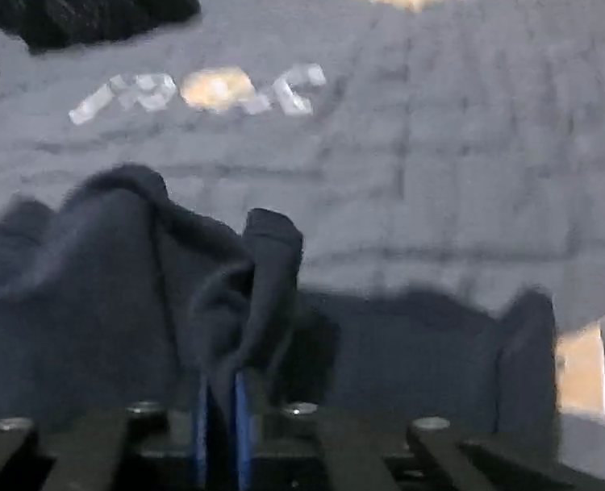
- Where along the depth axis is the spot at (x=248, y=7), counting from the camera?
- 25.8 in
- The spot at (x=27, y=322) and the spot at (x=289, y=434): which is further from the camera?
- the spot at (x=27, y=322)
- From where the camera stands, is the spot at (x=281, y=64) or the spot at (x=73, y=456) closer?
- the spot at (x=73, y=456)
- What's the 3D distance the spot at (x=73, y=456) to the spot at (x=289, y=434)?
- 1.4 in
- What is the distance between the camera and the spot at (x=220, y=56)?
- 20.7 in
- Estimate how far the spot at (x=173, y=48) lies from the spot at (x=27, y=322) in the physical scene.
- 18.4 in
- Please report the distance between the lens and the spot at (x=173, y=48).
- 22.1 in
